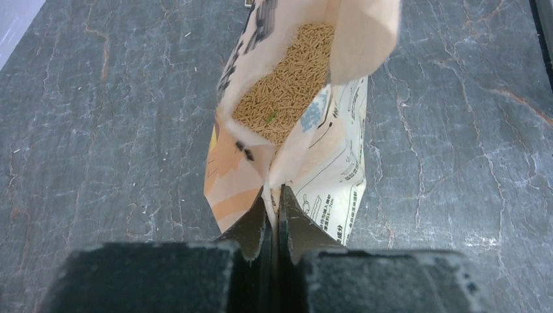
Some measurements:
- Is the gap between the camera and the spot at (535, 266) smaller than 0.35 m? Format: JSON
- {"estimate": true}
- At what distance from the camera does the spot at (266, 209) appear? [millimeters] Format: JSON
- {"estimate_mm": 109}
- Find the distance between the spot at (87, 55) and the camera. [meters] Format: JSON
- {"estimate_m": 0.396}
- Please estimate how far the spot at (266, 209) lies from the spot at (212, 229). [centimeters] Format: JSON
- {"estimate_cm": 19.0}
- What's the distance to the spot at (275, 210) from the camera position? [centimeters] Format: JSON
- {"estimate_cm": 10.7}
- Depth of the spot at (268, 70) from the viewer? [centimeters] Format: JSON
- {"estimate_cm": 12.5}
